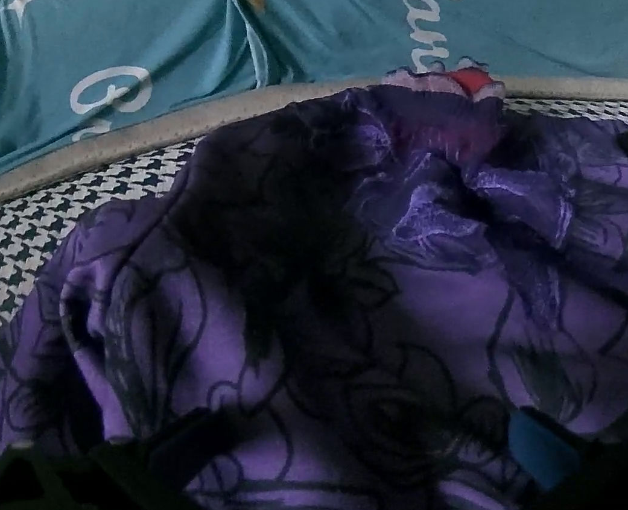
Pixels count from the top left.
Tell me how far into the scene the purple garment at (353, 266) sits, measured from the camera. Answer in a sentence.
The purple garment at (353, 266) has a depth from the camera of 211mm.

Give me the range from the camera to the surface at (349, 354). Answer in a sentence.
Looking through the camera, the surface at (349, 354) is about 182mm away.

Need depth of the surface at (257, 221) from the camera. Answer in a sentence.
Seen from the camera, the surface at (257, 221) lies at a depth of 204mm.

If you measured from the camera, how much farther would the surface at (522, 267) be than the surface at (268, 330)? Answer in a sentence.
The camera's distance to the surface at (522, 267) is greater than its distance to the surface at (268, 330) by 35mm.

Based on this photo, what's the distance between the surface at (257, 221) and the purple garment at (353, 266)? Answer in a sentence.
The distance from the surface at (257, 221) to the purple garment at (353, 266) is 50mm.

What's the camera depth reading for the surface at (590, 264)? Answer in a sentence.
The surface at (590, 264) has a depth from the camera of 207mm.

